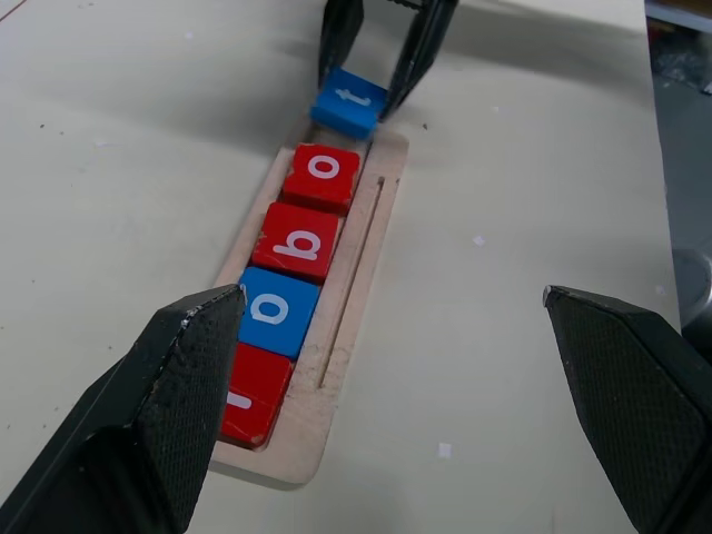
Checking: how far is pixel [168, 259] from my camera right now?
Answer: 18.0 centimeters
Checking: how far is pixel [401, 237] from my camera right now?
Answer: 19.6 centimeters
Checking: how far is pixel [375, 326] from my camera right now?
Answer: 17.4 centimeters
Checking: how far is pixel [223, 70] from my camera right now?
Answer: 23.4 centimeters
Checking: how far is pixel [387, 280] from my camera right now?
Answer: 18.4 centimeters
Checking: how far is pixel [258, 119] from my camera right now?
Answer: 22.3 centimeters
